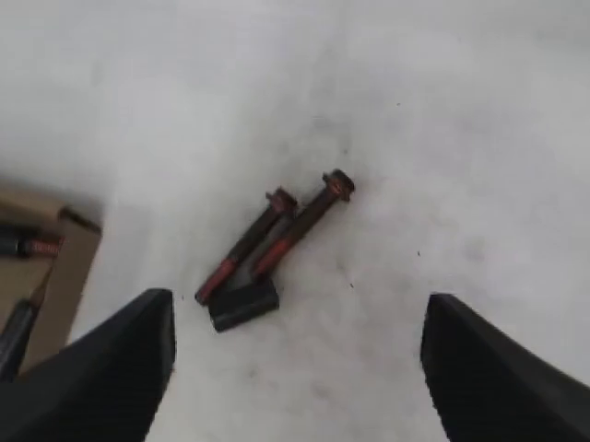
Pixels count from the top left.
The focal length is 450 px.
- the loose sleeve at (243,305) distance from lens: 9.3 in
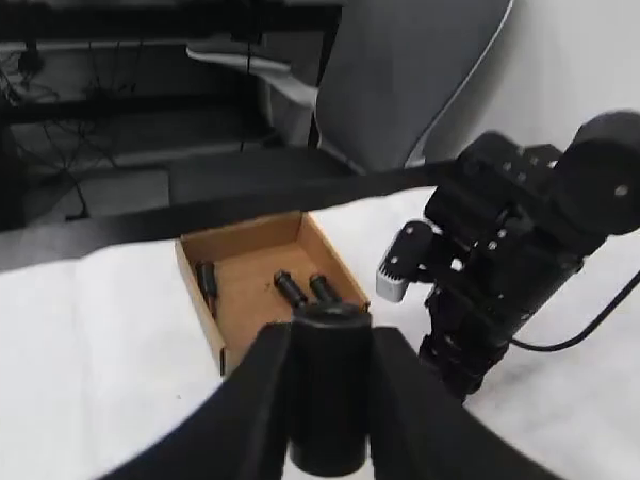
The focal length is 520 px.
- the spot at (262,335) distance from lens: 4.3 in
